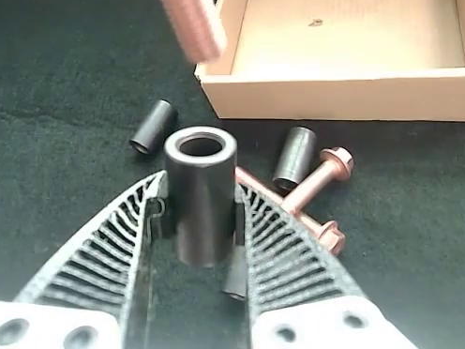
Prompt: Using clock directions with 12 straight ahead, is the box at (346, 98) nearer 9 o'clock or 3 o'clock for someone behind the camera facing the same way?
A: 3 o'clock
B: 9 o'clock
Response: A

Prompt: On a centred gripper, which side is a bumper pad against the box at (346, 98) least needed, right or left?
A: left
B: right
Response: A

